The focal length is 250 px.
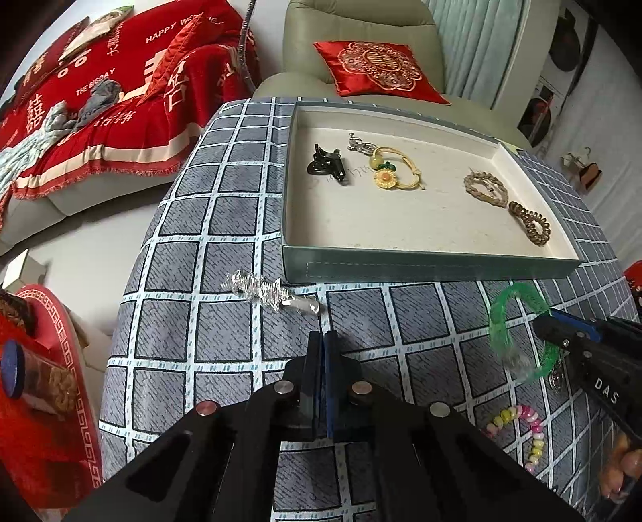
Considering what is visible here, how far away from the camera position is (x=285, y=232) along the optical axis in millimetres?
122

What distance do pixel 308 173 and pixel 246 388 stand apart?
16.8 centimetres

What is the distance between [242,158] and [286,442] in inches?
8.86

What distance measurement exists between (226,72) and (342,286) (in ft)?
2.43

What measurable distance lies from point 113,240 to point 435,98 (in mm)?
1417

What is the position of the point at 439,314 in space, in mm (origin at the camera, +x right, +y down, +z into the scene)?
(73, 25, 143)

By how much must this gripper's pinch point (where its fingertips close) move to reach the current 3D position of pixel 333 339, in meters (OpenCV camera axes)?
(0.005, -0.005, -0.020)

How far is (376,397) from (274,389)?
0.109ft

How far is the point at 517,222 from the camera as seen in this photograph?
0.20 metres

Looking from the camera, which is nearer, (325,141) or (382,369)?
(382,369)

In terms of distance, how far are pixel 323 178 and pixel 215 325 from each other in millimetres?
140

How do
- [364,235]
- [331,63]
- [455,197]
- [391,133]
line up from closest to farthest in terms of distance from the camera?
[364,235] < [455,197] < [391,133] < [331,63]

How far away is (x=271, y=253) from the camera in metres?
0.16

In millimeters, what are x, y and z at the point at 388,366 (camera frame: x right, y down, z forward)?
(35, 49, 123)

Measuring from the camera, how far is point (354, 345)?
0.425 feet

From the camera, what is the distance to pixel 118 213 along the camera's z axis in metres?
0.86

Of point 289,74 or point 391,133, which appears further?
point 289,74

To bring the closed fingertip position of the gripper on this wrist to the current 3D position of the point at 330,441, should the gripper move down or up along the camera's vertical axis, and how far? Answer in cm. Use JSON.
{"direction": "down", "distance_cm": 4.7}

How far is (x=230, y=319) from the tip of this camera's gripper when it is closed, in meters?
0.05

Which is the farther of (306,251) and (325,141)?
(325,141)

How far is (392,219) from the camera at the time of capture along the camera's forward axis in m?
0.18

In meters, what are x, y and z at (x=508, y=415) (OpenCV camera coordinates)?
(0.114, 0.086, 0.102)

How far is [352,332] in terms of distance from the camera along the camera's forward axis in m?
0.13

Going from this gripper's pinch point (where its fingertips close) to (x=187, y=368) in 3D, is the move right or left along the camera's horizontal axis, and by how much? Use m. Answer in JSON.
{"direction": "left", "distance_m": 0.075}

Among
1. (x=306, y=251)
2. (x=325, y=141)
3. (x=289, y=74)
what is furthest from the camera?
(x=289, y=74)

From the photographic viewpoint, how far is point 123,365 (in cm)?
10.3

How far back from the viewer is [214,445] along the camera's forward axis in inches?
2.00
